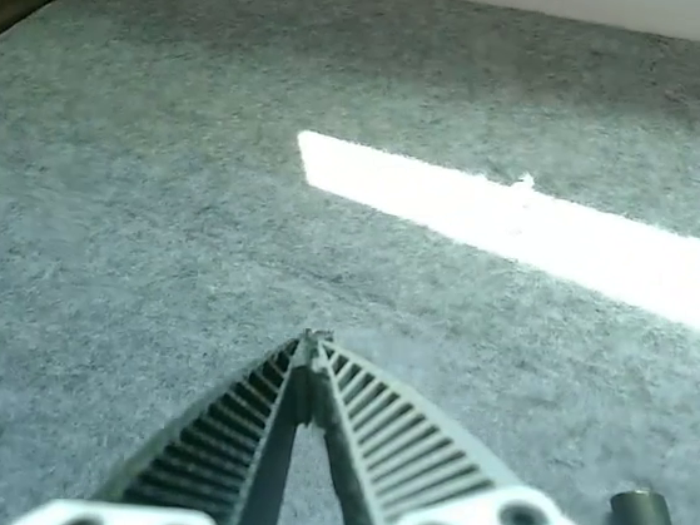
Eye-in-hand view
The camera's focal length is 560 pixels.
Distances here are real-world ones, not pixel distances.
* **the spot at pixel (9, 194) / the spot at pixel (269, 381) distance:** 283 millimetres.
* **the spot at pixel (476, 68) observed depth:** 387 millimetres.
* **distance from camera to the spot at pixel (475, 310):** 260 millimetres.
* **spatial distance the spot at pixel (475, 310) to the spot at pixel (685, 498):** 105 millimetres.
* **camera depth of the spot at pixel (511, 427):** 224 millimetres.
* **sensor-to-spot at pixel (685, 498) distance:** 205 millimetres.
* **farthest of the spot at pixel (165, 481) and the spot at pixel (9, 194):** The spot at pixel (9, 194).
